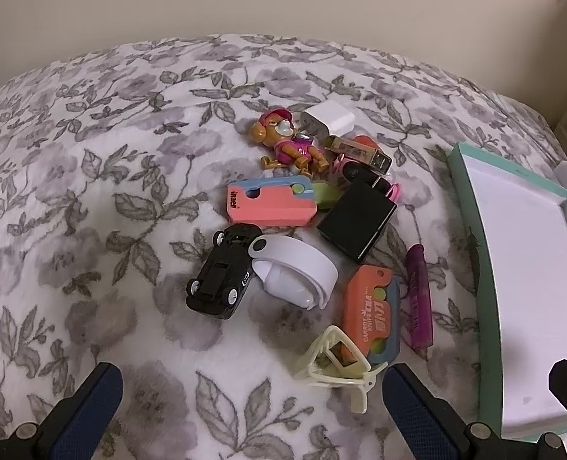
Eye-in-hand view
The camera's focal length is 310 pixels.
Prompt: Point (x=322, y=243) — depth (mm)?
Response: 244

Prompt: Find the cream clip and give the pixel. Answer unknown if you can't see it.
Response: (x=336, y=365)

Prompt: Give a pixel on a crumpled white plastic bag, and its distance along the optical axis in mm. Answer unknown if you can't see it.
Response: unknown

